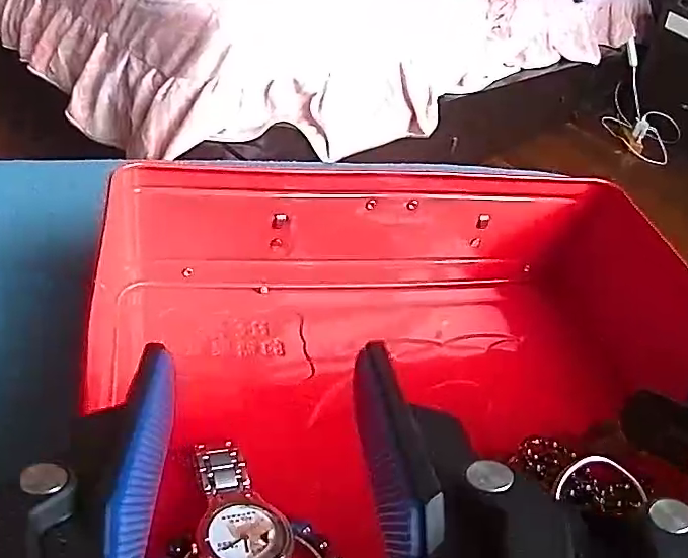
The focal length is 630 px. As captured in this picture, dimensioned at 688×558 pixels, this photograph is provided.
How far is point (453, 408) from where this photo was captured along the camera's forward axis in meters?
0.26

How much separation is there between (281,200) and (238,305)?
55 millimetres

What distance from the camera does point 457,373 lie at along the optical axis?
27.9cm

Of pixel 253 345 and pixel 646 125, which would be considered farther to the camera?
pixel 646 125

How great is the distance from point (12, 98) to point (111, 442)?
171.8cm

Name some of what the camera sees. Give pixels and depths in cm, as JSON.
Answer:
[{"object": "red box", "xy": [366, 238], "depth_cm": 28.9}, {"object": "watch", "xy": [250, 544], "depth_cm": 18.1}]

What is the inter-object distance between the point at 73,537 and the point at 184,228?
0.666 feet

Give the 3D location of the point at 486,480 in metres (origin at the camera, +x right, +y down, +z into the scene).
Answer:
(0.019, 0.027, 0.079)

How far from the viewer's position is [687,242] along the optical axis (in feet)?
4.77

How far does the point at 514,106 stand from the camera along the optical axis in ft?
4.81

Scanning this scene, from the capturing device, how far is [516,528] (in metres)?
0.07

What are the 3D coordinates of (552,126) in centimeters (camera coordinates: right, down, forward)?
(63.9, -44.2, 176.9)

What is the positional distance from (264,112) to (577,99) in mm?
1258

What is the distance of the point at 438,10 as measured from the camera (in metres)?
1.09

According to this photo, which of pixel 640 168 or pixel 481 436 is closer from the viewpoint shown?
pixel 481 436

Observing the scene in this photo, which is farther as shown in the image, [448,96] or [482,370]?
[448,96]

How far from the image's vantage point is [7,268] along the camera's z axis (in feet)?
0.87

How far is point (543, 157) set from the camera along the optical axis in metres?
1.65
